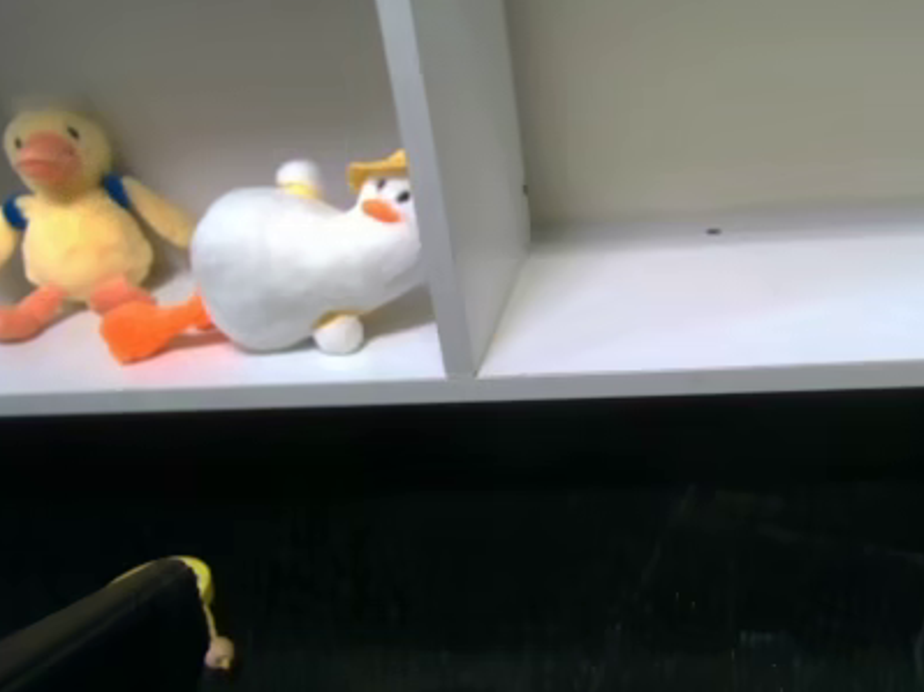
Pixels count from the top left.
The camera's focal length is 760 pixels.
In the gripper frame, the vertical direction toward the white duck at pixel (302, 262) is down.
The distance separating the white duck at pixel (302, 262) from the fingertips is 10.9 inches.
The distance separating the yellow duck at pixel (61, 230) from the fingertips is 16.8 inches.
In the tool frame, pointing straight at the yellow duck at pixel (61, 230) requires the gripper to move down.
